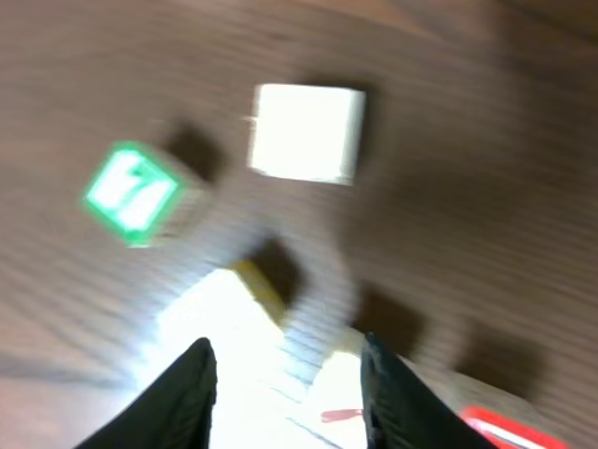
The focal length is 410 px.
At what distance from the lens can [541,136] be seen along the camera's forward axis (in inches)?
6.13

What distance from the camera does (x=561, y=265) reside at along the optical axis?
15.5 centimetres

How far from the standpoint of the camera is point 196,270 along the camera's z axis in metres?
0.172

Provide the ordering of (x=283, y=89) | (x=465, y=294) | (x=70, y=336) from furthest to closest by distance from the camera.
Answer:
(x=70, y=336) > (x=465, y=294) > (x=283, y=89)

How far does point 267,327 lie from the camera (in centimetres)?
13.9

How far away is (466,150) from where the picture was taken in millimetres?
159

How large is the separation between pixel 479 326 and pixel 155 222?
0.129 m

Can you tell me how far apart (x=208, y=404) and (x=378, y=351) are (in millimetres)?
40

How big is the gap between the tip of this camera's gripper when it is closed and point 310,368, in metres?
0.077

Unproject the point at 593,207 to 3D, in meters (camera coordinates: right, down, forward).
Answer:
(0.109, -0.006, 0.154)

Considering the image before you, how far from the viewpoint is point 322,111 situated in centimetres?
13.4

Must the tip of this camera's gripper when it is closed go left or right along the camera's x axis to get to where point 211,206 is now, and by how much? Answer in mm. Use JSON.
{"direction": "left", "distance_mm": 33}

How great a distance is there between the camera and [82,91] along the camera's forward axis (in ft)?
0.583

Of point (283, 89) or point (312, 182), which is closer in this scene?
point (283, 89)

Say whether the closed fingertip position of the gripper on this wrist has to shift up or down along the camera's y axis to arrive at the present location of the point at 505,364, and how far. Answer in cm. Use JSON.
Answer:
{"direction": "down", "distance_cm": 1.9}

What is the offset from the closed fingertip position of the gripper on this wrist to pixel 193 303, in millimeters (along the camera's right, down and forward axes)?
(-33, -7, 46)

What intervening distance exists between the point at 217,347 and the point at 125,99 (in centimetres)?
11.5

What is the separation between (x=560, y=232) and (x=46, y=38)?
0.767 ft

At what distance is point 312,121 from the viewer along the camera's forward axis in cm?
13.5

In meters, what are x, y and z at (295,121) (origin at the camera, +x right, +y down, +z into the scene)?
(-0.001, -0.034, 0.136)

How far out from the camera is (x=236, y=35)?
0.555 ft

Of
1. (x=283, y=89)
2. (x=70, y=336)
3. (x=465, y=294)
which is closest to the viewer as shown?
(x=283, y=89)

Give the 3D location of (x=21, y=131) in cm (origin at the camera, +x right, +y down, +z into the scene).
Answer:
(-13.0, -4.3, 18.2)

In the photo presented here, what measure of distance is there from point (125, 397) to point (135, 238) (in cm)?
8.1

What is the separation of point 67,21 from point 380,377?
0.200m

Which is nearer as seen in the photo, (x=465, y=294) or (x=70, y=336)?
(x=465, y=294)
